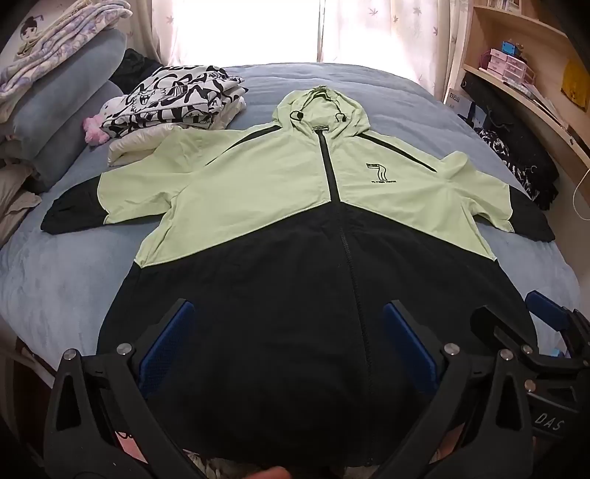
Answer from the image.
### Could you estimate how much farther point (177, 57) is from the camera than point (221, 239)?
Approx. 109.4 centimeters

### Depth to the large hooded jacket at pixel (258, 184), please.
Approx. 39.4 centimeters

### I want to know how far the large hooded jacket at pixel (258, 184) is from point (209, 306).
Approx. 23.2 centimeters

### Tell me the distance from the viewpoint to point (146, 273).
Approx. 25.8 centimeters

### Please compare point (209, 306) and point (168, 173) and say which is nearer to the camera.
Point (209, 306)

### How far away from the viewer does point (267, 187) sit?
Approx. 39.0 centimeters

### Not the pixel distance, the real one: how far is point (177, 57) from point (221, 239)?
Approx. 212.8 centimeters

